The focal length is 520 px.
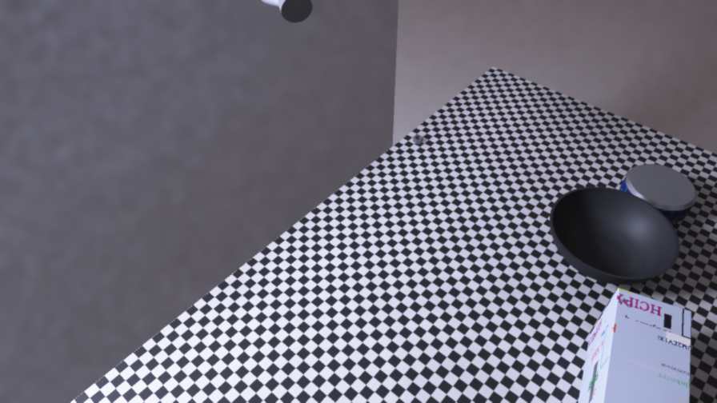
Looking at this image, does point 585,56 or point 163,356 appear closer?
point 163,356

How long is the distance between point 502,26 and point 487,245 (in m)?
2.338

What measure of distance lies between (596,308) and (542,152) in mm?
266

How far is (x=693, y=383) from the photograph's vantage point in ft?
1.697

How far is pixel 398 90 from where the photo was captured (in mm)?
2304

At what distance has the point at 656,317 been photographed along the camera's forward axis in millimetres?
467

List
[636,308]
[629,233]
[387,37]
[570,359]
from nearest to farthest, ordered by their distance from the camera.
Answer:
[636,308] < [570,359] < [629,233] < [387,37]

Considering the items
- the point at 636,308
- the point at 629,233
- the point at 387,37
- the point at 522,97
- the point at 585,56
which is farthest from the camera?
the point at 585,56

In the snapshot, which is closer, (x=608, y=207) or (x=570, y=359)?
(x=570, y=359)

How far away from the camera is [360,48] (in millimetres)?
979

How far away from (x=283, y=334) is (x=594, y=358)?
1.027ft

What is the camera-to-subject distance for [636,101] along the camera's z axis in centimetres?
222.0

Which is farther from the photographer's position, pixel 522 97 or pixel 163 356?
pixel 522 97

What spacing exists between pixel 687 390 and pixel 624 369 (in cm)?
4.8

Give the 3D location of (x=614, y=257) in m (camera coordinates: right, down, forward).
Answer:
(0.306, 0.068, 0.622)

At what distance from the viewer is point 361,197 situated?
0.704 metres

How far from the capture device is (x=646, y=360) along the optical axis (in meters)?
0.439

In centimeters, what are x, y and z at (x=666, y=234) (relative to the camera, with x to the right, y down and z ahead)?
(35.7, 3.8, 60.1)

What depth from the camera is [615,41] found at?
2.570 meters

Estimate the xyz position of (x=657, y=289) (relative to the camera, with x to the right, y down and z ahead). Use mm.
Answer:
(342, 100, 595)

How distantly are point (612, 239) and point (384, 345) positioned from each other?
318mm

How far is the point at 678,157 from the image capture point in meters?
0.752

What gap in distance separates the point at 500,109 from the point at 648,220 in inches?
11.79
